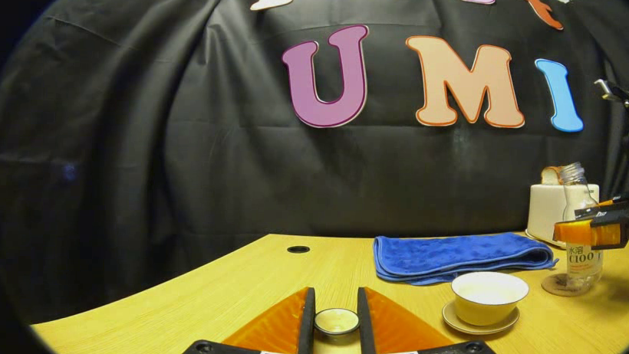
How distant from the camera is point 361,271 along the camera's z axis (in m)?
0.409

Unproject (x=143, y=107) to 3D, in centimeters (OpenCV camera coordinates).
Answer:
(-45.9, -20.8, 51.4)

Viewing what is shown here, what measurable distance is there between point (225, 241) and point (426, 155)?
2.079ft

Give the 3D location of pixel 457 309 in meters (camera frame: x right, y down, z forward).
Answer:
(0.141, 0.154, 0.187)

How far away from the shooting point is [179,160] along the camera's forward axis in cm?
59.3

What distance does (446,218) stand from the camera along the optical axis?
0.618 m

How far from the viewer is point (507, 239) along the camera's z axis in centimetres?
38.6

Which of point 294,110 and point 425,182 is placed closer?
point 425,182

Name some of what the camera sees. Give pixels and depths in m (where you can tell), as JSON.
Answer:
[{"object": "round coaster", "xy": [561, 284]}, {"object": "wooden table", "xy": [215, 301], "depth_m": 0.273}, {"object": "folded blue towel", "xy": [456, 257], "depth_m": 0.351}, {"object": "teacup lid", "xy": [337, 322], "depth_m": 0.112}]

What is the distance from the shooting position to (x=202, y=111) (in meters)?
0.635

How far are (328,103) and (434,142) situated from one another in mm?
313

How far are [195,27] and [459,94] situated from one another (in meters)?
0.858

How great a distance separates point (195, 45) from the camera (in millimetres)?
621

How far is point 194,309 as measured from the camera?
24.1 cm

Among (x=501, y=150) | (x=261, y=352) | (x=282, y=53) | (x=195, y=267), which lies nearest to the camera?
(x=261, y=352)

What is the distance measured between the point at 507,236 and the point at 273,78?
0.803 metres

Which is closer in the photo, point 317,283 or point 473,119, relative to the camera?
point 317,283

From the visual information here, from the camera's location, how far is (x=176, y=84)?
578 mm
